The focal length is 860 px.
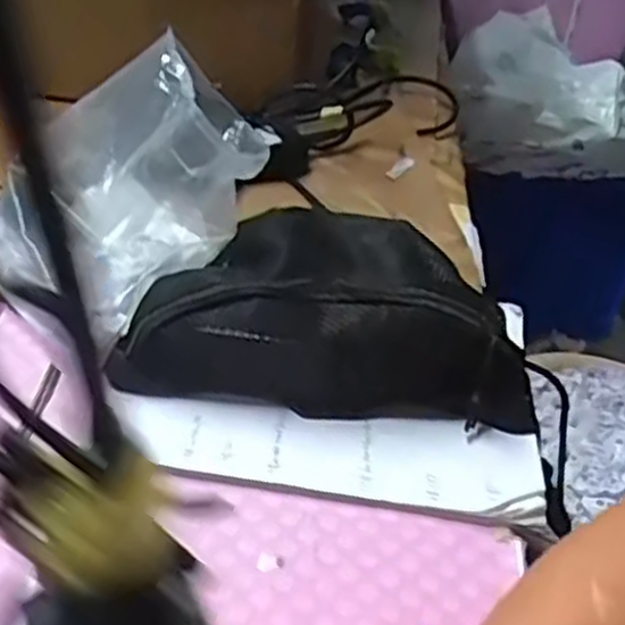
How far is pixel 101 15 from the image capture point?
2.909 ft

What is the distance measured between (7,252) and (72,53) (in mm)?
355

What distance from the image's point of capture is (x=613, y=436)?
1004mm

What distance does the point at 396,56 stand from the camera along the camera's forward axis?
3.610 ft

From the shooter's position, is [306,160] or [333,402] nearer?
[333,402]

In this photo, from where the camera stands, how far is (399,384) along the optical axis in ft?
1.857

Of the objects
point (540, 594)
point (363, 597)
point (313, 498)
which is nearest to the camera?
point (540, 594)

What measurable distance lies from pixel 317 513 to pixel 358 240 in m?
0.198

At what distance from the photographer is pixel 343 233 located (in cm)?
61.4

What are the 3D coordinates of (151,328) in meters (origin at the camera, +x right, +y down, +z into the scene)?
(-0.105, 0.011, 0.559)

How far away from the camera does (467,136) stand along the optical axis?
6.004 feet

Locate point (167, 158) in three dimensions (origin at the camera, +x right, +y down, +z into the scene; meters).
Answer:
(-0.100, -0.106, 0.600)

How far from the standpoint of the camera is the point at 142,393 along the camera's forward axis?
0.575 metres

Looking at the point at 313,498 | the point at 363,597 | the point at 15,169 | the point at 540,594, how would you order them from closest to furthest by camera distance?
the point at 540,594 → the point at 363,597 → the point at 313,498 → the point at 15,169

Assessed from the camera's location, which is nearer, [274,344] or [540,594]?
[540,594]

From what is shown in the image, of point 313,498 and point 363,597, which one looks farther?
point 313,498

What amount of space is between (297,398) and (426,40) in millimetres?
843

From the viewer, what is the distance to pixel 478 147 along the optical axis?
181.7 centimetres

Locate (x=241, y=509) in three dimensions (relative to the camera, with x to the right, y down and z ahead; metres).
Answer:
(-0.043, 0.119, 0.514)

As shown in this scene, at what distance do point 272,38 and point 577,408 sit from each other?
58.0cm

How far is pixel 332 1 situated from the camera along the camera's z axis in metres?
1.361

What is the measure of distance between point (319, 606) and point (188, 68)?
16.27 inches

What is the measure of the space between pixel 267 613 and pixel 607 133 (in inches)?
51.67
